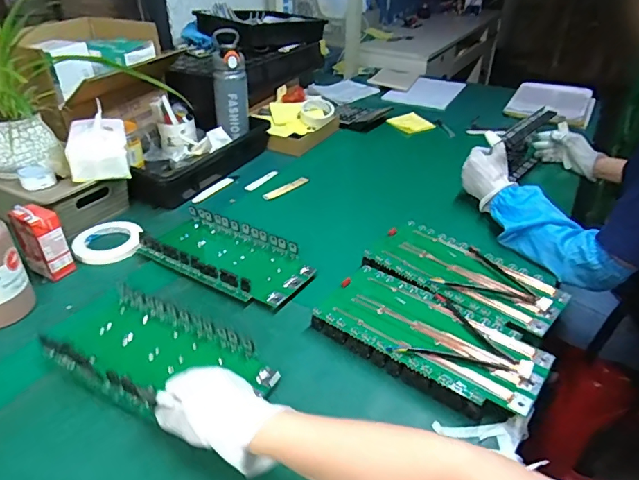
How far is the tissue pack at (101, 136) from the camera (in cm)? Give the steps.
Endpoints: (97, 98), (97, 180)
Physical span ≈ 14.8 cm
Apparent span = 180 − 98 = 82 px
Focal length ≈ 470 px
Distance = focal length × physical span / apparent span = 470 × 14.8 / 82 = 84.8 cm
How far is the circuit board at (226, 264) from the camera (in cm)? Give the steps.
Endpoints: (145, 228), (296, 291)
Physical span ≈ 27.0 cm
Apparent span = √((296 − 145)² + (291 − 228)²) = 164 px
Distance = focal length × physical span / apparent span = 470 × 27.0 / 164 = 77.4 cm
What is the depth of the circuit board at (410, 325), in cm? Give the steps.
Endpoints: (331, 294), (535, 399)
Physical span ≈ 30.5 cm
Apparent span = √((535 − 331)² + (399 − 294)²) = 229 px
Distance = focal length × physical span / apparent span = 470 × 30.5 / 229 = 62.6 cm
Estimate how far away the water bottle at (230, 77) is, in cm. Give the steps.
Endpoints: (226, 27), (234, 139)
Physical span ≈ 25.4 cm
Apparent span = √((234 − 226)² + (139 − 27)²) = 112 px
Distance = focal length × physical span / apparent span = 470 × 25.4 / 112 = 106.6 cm
